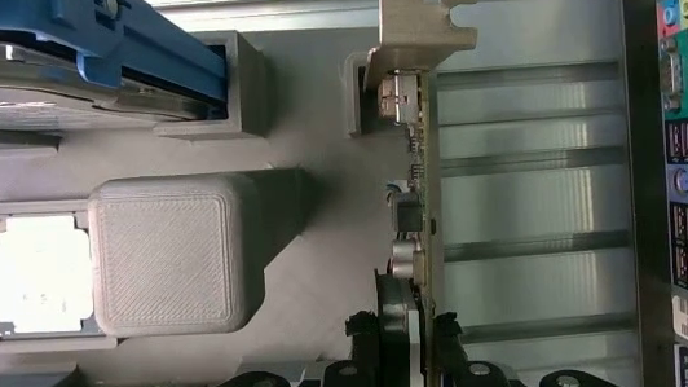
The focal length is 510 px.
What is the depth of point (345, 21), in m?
0.234
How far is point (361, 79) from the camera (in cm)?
19.4
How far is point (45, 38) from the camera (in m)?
0.085
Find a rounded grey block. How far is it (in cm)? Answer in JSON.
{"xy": [176, 253], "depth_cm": 8.9}
